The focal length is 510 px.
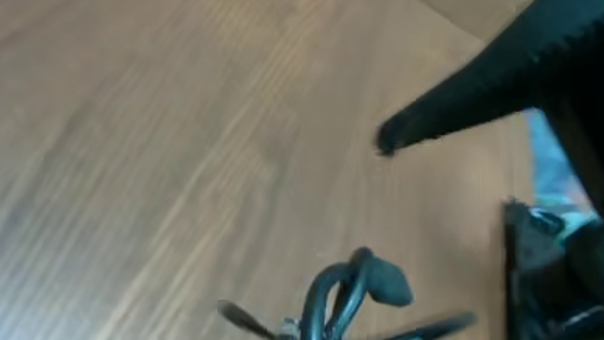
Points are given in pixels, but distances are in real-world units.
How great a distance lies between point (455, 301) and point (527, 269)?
10.9 cm

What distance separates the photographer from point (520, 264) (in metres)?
0.58

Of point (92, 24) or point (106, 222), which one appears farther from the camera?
point (92, 24)

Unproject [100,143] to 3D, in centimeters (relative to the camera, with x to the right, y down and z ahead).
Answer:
(-17.9, -2.3, 45.6)

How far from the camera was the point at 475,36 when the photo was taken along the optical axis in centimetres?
93.9

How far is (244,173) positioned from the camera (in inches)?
20.00

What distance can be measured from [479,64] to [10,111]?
1.374 ft

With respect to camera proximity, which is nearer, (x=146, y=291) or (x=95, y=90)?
(x=146, y=291)

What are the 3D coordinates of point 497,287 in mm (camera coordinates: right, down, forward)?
(224, 135, 567)

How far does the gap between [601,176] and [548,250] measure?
19.28 inches

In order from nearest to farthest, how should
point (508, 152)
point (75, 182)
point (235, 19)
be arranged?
point (75, 182) < point (235, 19) < point (508, 152)

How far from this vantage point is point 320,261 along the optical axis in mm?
483

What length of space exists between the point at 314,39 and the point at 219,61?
6.54 inches

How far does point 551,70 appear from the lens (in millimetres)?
157

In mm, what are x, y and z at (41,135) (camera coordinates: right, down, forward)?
(-222, -29, 436)

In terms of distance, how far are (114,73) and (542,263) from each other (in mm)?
518

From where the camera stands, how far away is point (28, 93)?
45.5 cm

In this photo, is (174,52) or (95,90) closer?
(95,90)

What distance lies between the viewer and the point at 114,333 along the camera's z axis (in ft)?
1.20

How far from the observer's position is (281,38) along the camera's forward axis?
67.0 centimetres

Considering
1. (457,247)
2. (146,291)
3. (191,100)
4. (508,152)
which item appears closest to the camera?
(146,291)

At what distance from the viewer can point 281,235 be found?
48.1 centimetres

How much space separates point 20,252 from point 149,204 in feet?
0.35
